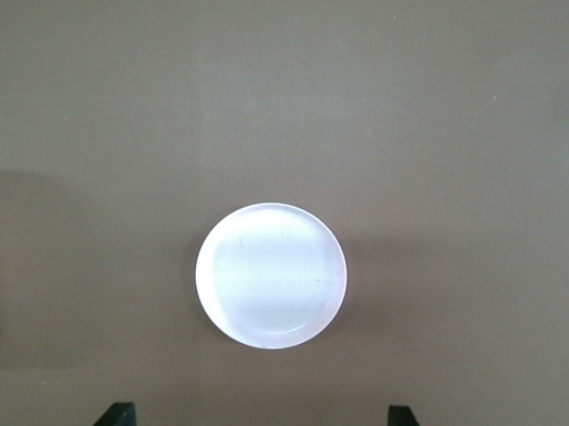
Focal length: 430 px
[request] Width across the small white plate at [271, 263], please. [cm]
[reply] About 18.5 cm.
